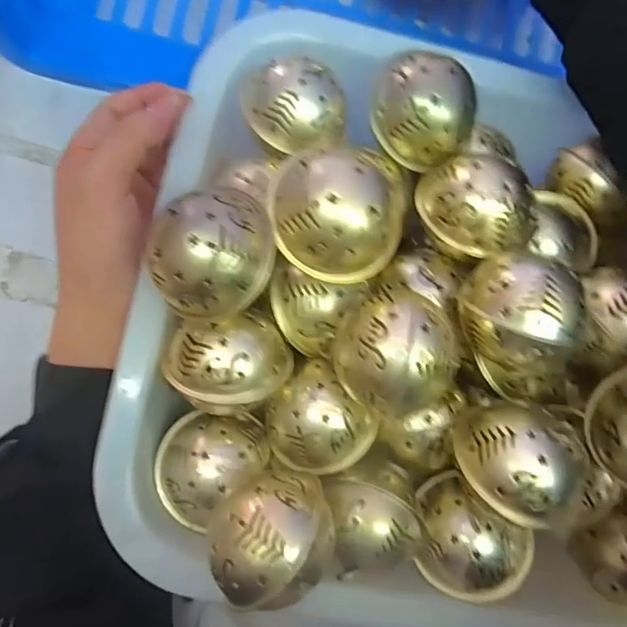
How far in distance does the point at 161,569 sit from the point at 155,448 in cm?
5.5

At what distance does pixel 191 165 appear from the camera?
10.06 inches

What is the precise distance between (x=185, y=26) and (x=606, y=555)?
403mm

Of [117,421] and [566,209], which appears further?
[566,209]

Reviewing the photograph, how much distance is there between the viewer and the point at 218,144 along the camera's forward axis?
0.267 meters

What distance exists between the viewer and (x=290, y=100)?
0.824ft

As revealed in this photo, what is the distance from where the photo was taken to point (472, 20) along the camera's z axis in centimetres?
37.8

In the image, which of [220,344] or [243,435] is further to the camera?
[243,435]

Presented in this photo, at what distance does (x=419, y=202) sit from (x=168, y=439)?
0.175 metres

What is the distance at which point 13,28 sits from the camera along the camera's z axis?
0.306m

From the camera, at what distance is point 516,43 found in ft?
1.244

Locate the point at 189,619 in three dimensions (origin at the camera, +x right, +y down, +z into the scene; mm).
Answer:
(-77, 188, 316)

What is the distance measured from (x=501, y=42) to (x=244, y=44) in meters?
0.214

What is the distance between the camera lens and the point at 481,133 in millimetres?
284

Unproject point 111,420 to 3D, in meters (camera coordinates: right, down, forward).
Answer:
(-0.093, 0.049, 0.236)

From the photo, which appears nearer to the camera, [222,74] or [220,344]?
[220,344]

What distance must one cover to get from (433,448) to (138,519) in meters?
0.143

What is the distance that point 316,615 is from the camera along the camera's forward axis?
340mm

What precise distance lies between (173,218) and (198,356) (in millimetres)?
61

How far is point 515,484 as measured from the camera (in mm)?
211

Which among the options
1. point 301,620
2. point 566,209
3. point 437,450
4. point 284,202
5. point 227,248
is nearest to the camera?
point 227,248

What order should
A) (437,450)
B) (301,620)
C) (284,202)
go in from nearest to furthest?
(284,202), (437,450), (301,620)

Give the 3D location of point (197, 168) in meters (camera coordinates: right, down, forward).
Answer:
(-0.058, -0.072, 0.257)
